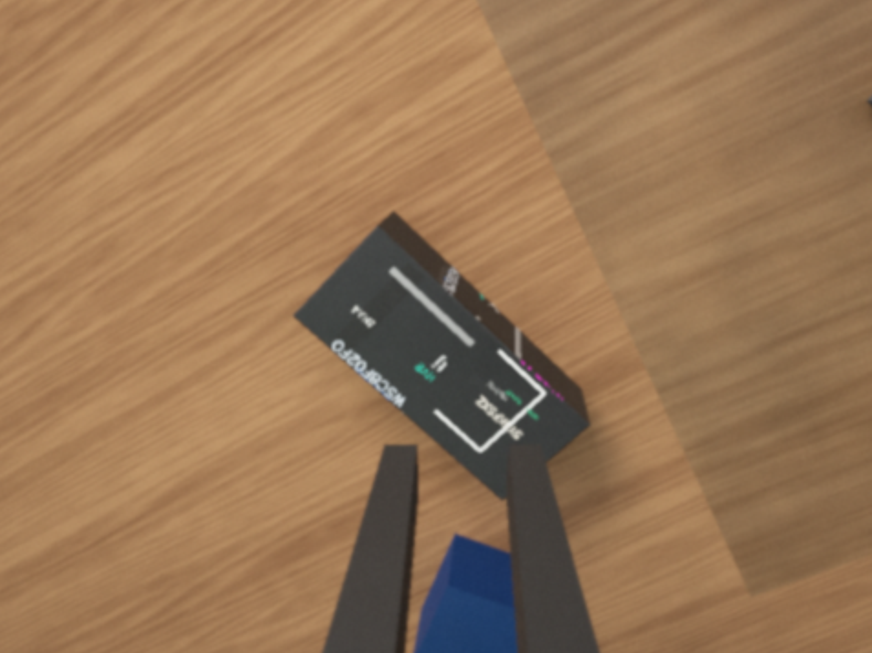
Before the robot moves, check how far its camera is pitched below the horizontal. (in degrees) 70
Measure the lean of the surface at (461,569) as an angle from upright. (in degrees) 0
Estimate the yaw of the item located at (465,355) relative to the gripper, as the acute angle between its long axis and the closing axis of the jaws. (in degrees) 43
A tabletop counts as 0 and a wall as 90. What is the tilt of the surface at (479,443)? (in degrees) 0
